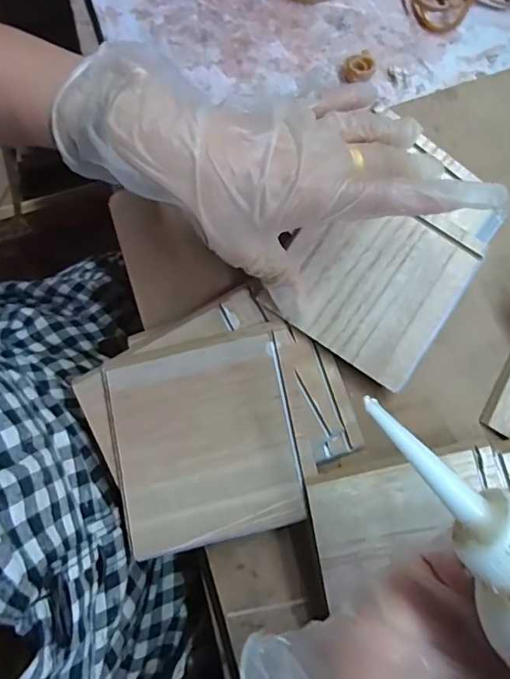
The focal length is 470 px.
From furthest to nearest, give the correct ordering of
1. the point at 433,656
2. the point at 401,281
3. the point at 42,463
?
the point at 401,281, the point at 42,463, the point at 433,656

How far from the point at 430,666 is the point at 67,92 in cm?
28.2

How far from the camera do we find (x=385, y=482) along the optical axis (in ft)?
0.91

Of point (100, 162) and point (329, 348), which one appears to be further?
point (329, 348)

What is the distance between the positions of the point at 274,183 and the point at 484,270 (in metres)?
0.17

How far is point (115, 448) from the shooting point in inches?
11.52

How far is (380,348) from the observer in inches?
11.33

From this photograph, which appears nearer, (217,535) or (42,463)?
(42,463)

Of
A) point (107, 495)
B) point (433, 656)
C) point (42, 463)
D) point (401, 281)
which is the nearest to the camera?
point (433, 656)

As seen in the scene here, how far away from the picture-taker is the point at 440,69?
0.990 feet

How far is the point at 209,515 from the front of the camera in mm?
287

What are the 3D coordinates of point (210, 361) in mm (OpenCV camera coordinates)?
(-25, 10, 286)

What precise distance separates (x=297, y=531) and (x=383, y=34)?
344 millimetres

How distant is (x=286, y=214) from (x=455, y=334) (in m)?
0.15

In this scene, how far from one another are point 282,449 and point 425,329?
0.366 feet

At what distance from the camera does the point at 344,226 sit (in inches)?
11.10

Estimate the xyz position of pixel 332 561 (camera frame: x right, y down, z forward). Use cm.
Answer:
(4.4, 11.6, 27.9)

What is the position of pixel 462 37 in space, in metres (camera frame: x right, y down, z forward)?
(0.154, -0.224, 0.300)

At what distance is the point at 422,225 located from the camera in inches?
10.99

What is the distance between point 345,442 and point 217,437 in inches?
3.08

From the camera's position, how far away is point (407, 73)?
0.987ft

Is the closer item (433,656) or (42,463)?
(433,656)

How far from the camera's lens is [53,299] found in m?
0.41
